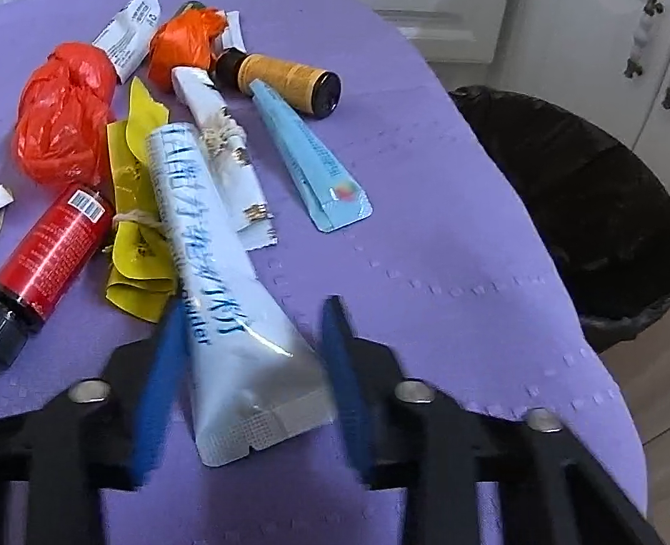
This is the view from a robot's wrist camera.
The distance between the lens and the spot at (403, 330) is 140 millimeters.
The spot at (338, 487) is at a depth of 109 millimeters.
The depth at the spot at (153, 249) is 134 millimeters.
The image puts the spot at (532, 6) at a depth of 617 millimeters.
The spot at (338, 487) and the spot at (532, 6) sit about 800 millimeters from each other.
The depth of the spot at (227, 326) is 112 millimeters.
